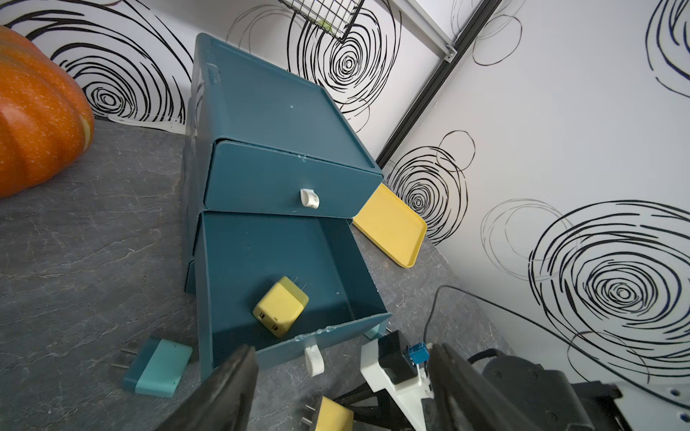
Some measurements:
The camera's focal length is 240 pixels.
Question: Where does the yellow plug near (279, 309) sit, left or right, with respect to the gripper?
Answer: Left.

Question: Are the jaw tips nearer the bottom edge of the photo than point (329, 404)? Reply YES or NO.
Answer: NO.

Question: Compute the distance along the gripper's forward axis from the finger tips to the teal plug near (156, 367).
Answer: 8.4 centimetres.

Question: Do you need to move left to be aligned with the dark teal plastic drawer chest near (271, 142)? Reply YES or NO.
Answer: YES.

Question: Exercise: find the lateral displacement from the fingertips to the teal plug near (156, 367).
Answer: Left 17.8 centimetres.

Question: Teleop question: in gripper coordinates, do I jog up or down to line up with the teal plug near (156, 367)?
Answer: Down.

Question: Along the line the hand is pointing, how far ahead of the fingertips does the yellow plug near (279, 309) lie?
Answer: 12.1 centimetres.

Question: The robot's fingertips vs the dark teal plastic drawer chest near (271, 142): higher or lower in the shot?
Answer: Lower.

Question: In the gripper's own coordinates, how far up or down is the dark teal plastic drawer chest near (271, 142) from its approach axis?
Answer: Up 4.7 centimetres.

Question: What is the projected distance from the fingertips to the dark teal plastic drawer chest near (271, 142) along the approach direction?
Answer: 15.6 centimetres.

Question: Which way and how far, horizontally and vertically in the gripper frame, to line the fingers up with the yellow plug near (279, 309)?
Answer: Left 6.6 centimetres, then down 10.4 centimetres.

